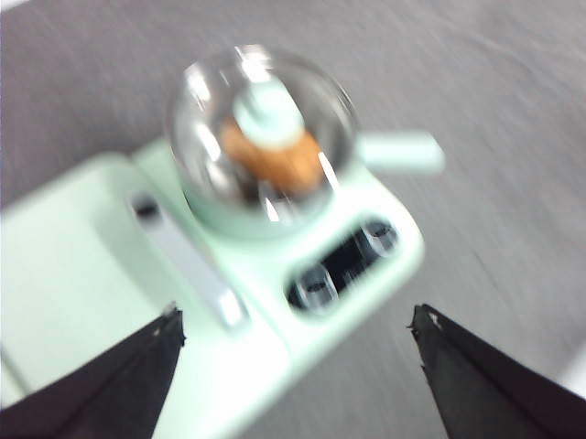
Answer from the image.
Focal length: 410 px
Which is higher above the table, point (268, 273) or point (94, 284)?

point (94, 284)

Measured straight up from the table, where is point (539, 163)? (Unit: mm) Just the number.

0

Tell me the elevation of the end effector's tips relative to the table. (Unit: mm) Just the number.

308

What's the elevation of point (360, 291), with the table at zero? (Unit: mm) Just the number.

57

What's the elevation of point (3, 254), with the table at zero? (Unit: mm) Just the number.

85

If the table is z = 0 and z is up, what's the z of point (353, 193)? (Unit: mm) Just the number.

53

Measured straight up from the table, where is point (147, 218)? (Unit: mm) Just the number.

125

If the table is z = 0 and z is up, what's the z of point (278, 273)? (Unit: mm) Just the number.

56

